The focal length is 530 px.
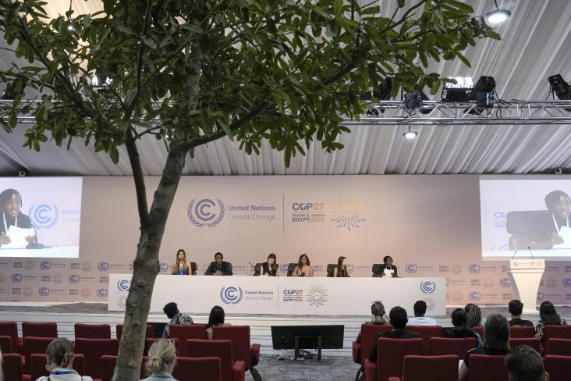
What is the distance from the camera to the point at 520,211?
12395mm

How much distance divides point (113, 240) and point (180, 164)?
1195 centimetres

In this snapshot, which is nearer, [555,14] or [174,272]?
[555,14]

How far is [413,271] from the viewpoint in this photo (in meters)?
12.7

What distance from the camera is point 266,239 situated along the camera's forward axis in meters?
12.8

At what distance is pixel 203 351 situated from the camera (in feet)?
14.7

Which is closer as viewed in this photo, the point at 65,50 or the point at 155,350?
the point at 65,50

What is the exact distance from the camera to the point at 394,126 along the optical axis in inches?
446

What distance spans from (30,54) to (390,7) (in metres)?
7.39

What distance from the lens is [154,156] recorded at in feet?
40.0

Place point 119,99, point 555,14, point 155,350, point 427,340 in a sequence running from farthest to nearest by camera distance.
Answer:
1. point 555,14
2. point 427,340
3. point 155,350
4. point 119,99

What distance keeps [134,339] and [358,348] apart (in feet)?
15.6

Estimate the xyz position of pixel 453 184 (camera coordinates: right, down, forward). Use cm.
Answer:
(410, -14, 1293)

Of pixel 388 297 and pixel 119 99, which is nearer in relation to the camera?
pixel 119 99

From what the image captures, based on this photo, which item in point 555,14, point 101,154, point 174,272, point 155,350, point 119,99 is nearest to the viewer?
point 119,99

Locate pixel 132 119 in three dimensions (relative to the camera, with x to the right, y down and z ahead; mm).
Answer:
(-498, -232, 1716)

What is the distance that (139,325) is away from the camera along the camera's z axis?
65.8 inches

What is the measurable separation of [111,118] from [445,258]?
11916 mm

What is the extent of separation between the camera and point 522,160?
12381 mm

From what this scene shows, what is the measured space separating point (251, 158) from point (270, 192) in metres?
0.99

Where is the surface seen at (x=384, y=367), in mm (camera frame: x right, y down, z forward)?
(868, 1556, 4628)

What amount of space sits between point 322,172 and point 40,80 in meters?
11.4

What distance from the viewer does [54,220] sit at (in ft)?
42.4
